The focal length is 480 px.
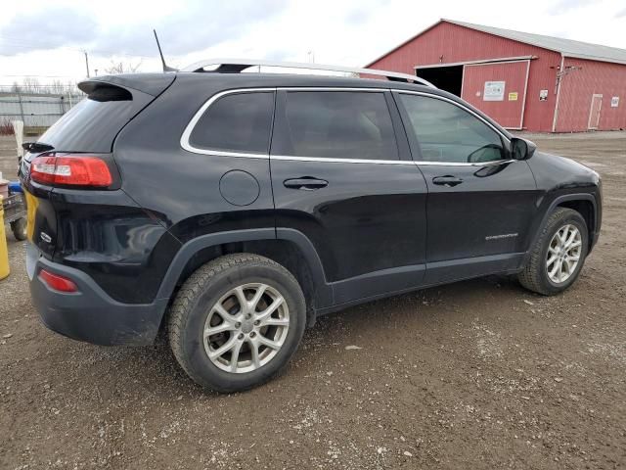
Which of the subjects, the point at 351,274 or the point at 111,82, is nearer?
the point at 111,82

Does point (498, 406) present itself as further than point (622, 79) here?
No

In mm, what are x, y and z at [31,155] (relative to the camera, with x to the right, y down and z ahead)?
(-1634, -463, 2812)

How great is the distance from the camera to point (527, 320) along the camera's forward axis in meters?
3.78

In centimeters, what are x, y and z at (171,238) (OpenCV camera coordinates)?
(-72, 2, 248)

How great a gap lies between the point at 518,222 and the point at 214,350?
8.47 feet

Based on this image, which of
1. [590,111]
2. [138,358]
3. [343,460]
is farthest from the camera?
[590,111]

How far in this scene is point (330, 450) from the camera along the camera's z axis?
2.36 metres

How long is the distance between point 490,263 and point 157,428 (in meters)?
2.66

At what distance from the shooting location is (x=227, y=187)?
2598 mm

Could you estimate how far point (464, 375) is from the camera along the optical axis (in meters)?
3.01

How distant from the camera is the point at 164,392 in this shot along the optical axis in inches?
112

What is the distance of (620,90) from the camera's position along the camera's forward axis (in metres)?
30.1

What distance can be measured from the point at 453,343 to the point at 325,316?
40.2 inches

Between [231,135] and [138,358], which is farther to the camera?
[138,358]

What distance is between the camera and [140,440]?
96.0 inches

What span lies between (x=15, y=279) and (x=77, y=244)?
2924 mm

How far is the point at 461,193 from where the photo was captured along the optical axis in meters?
3.46

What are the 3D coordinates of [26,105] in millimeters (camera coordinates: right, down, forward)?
(-17454, -7907, 29531)

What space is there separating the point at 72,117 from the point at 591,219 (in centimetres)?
432

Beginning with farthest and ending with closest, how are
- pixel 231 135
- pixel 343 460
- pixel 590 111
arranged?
pixel 590 111, pixel 231 135, pixel 343 460

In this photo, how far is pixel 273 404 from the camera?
2.73 m

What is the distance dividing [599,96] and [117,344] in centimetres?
3265
